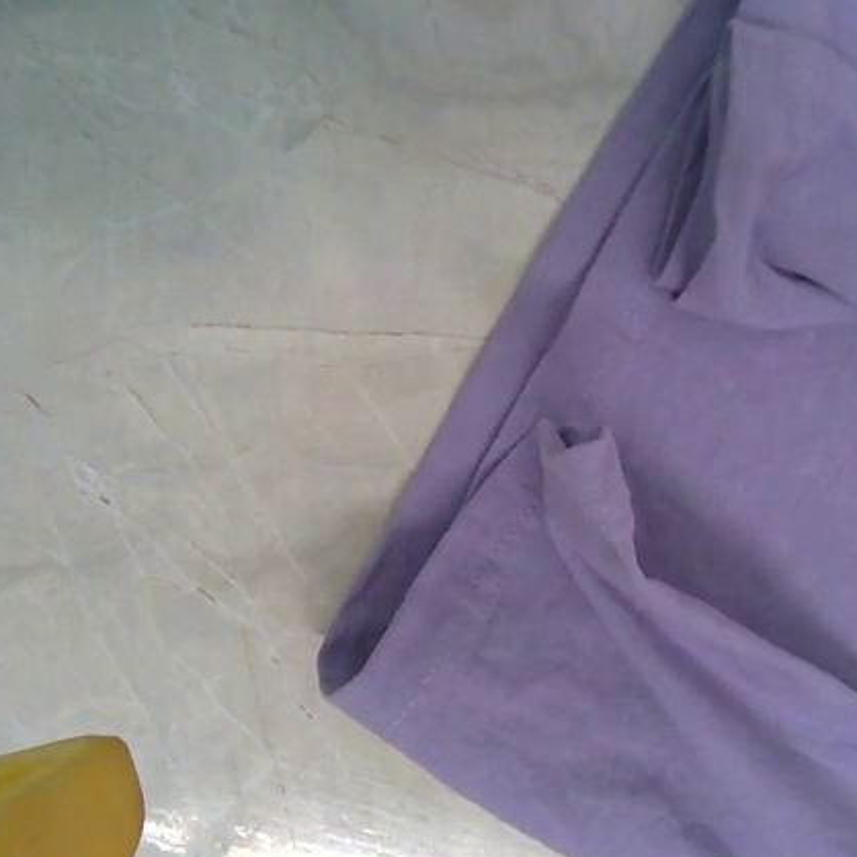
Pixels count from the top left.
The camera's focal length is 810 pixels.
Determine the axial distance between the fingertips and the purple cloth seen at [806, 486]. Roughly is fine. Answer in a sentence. Moving straight along its axis, the tool tip reaches the level of the purple cloth after 5 inches.
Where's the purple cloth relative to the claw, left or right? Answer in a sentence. The side of the gripper that the purple cloth is on is the right.
